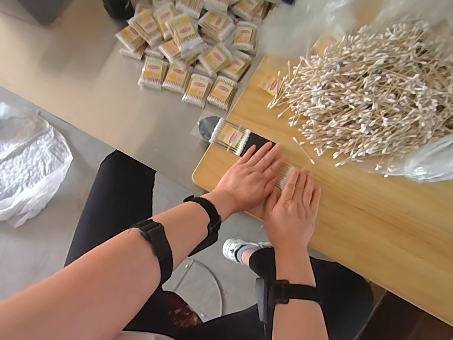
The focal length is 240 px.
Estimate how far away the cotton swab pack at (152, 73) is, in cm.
60.4
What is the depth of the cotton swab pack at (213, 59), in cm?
59.9
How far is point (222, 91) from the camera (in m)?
0.592
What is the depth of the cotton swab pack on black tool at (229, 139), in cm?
52.3
